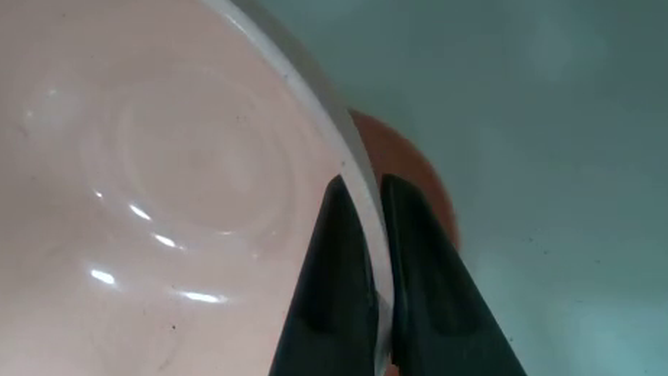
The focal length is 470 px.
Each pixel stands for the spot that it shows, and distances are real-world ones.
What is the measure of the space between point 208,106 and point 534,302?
15.1 cm

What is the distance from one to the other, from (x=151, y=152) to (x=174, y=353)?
6.5 centimetres

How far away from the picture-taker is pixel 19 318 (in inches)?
5.92

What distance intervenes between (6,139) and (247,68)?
8.3cm

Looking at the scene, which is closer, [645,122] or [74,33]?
[74,33]

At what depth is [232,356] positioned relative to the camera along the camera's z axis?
0.149 m

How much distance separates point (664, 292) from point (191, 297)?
18.6cm

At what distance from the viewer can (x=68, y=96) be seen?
14.1 cm

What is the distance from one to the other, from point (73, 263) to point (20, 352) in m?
0.030

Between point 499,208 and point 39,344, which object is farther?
point 499,208

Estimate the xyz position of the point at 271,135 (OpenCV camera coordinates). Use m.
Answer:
(-0.017, -0.014, 0.130)

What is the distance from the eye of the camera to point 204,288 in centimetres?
15.8

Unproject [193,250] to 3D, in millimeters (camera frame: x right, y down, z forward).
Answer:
(-47, 21, 158)

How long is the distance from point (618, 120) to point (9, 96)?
0.264 metres

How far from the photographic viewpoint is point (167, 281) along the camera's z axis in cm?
16.0

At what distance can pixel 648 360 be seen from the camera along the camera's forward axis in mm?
175

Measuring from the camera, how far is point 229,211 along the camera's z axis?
15.0cm

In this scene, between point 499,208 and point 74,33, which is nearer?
point 74,33

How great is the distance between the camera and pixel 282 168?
0.134 metres

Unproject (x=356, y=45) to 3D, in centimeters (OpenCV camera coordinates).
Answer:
(1.3, -7.8, 26.5)

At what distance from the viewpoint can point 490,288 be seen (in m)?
0.202
